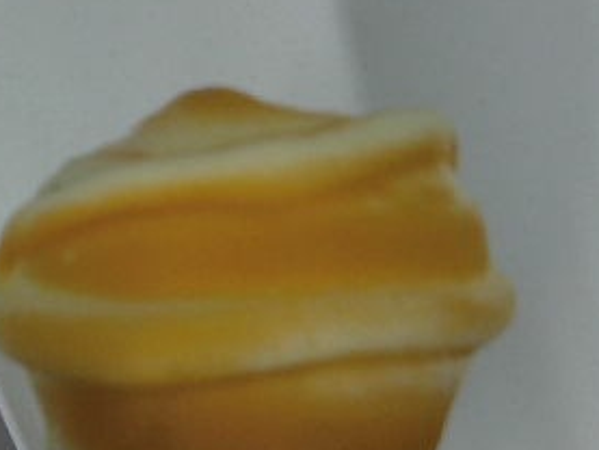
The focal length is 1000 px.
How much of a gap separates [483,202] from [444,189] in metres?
0.110

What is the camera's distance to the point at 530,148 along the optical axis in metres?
0.229

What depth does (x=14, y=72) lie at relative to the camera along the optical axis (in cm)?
21.3

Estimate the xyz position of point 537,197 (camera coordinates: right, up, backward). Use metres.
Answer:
(0.053, 0.007, -0.234)

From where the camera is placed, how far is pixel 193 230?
0.386ft

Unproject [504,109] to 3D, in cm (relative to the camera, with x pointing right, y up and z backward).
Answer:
(4.5, 2.6, -22.6)

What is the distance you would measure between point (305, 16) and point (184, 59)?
28mm

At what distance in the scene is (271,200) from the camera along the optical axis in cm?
11.9

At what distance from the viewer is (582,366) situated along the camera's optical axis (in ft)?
0.822

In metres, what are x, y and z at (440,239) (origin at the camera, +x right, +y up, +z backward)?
(0.016, -0.001, -0.123)

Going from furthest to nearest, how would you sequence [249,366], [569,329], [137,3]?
[569,329] → [137,3] → [249,366]

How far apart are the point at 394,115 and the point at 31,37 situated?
8.2 cm

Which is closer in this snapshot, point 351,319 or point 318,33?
point 351,319

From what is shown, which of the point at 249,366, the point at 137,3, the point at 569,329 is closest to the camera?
the point at 249,366

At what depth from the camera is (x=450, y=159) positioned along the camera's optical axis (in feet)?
0.718

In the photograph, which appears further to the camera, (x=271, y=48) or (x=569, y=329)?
(x=569, y=329)

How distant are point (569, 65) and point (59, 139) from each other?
11.3 centimetres

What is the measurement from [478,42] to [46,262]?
0.417ft

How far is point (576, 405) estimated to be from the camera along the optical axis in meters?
0.254

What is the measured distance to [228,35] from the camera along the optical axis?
21.4 centimetres

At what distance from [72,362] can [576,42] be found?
147mm

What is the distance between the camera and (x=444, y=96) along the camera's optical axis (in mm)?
223

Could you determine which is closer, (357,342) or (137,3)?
(357,342)
